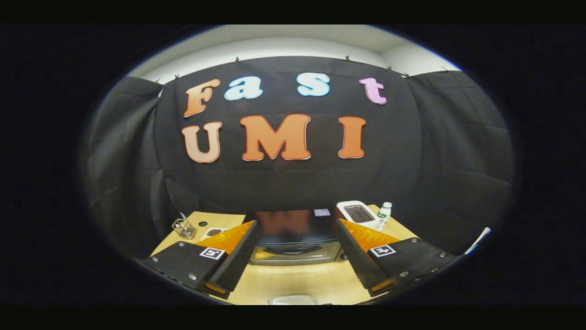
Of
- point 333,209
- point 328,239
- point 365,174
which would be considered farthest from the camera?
point 365,174

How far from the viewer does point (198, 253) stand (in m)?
0.06

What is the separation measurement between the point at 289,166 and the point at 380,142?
1.924ft

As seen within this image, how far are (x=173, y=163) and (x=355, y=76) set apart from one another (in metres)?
1.43

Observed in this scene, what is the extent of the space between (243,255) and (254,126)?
80.2 cm

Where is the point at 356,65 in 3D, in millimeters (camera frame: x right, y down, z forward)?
(389, -786, 675)

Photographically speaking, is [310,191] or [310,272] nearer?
[310,272]

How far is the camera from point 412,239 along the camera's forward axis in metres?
0.07

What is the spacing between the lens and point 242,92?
2.342ft

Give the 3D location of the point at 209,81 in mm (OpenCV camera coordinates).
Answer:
(-571, -674, 678)

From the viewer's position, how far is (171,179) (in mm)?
858

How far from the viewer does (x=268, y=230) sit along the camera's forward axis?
0.46 m

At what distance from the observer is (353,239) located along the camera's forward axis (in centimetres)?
10.1

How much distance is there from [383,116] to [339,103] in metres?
0.31

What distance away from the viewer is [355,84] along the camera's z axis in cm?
71.5

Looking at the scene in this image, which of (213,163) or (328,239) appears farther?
(213,163)

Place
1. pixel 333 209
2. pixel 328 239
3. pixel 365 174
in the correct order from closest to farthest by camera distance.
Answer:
pixel 328 239 < pixel 333 209 < pixel 365 174

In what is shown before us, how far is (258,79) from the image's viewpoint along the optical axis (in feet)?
2.28

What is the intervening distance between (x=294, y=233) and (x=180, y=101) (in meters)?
1.17

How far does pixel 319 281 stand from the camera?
36.6cm

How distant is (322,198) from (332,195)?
6.3 cm

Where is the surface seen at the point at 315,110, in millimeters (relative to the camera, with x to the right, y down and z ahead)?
(105, -383, 763)
